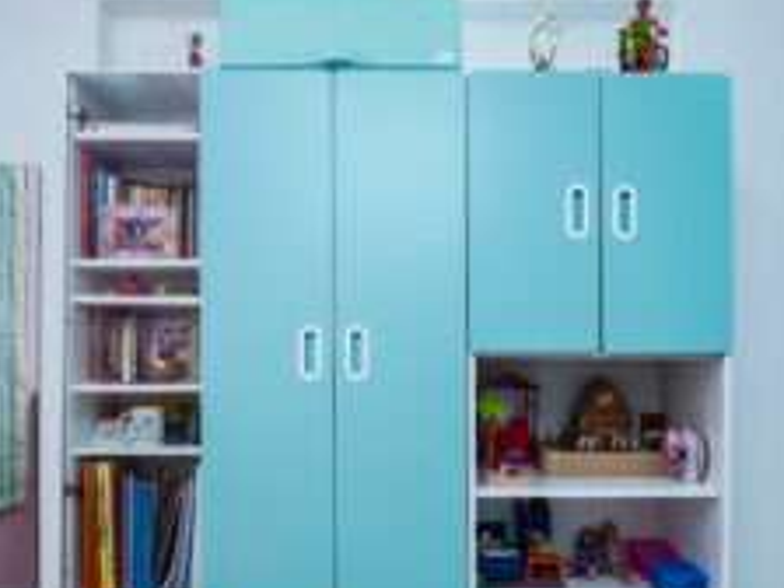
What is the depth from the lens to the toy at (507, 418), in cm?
254.9
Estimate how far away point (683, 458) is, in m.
2.349
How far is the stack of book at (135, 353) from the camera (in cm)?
264.8
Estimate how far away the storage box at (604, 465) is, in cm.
243.6
